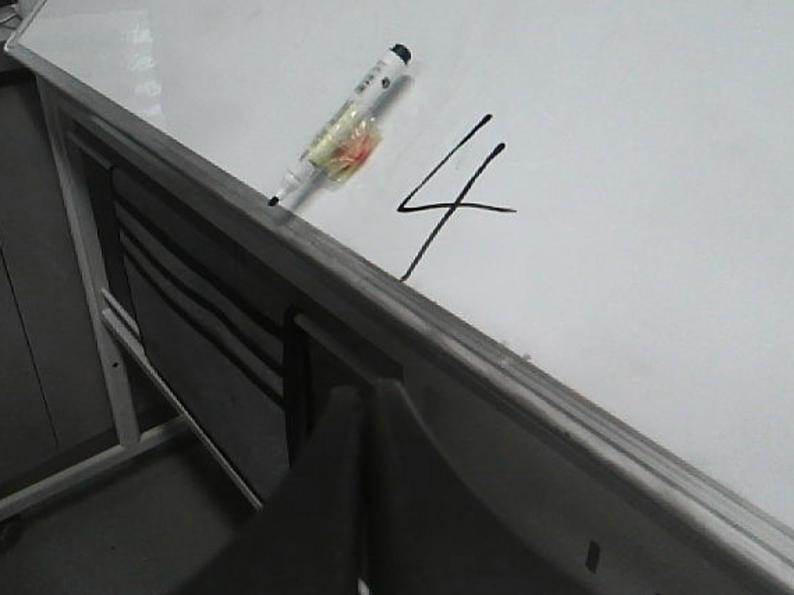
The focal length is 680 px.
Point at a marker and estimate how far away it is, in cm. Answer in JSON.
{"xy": [348, 130], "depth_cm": 42.6}
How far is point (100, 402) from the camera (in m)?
1.283
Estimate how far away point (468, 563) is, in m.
0.065
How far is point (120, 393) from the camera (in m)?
1.284
